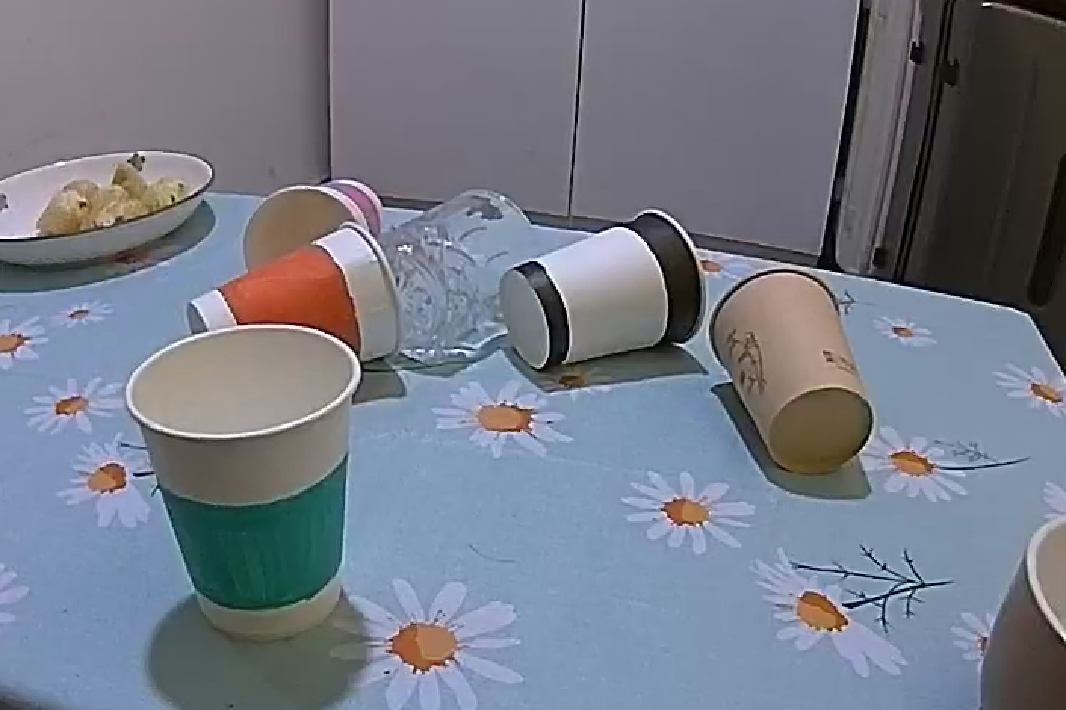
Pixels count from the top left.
* **the teal-sleeved paper cup near (233, 467) breadth:** 6.0 centimeters
* **farthest of the teal-sleeved paper cup near (233, 467) and the tan cup near (779, 337):** the tan cup
* **the tan cup near (779, 337) to the teal-sleeved paper cup near (233, 467) dist:** 26.1 centimeters
* **the teal-sleeved paper cup near (233, 467) max extent:** 10.6 centimeters
